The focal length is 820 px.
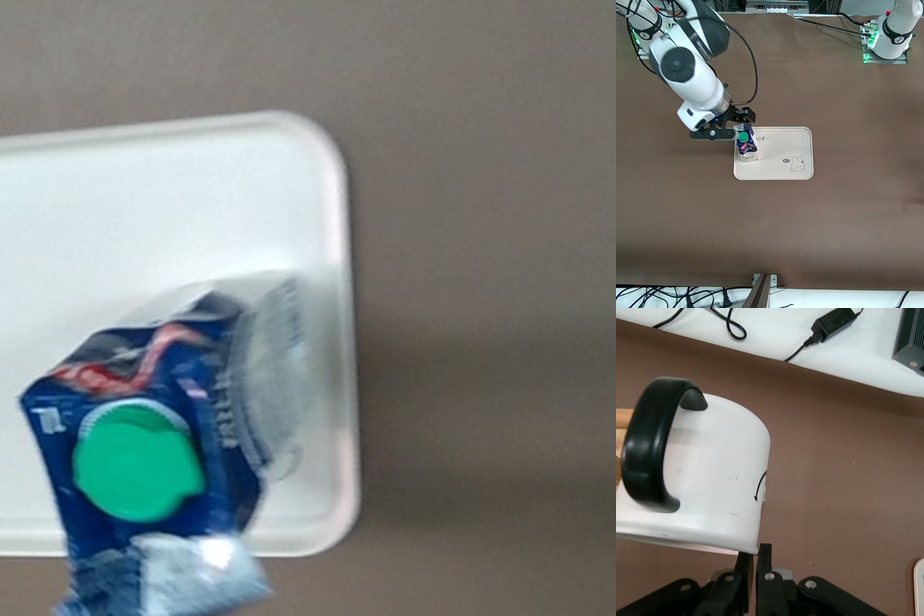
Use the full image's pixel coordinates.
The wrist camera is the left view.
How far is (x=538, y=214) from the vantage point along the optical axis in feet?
1.29

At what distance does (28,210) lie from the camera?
0.41 meters

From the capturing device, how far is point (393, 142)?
393mm

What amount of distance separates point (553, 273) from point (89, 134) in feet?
0.76

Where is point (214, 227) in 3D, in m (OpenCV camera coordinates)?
(-0.047, -0.039, 0.405)

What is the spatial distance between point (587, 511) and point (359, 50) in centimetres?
24.9

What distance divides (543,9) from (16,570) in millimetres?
395

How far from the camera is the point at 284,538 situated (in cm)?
41.7

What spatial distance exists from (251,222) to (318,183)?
0.04m

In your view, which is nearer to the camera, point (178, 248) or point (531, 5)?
point (531, 5)

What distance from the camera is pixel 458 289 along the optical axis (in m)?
0.40

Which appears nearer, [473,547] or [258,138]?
[258,138]

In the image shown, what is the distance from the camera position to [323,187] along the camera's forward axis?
1.302 ft

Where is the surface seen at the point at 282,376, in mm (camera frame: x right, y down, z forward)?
(-12, 30, 363)

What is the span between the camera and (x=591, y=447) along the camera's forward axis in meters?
0.41

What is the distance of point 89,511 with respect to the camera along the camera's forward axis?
0.26m

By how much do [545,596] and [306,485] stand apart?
0.13 m

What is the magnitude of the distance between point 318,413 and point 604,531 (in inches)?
6.01

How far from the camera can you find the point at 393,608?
43.1 cm

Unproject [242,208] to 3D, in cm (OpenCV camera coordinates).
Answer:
(-3.3, -4.8, 40.3)

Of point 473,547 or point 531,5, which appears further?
point 473,547
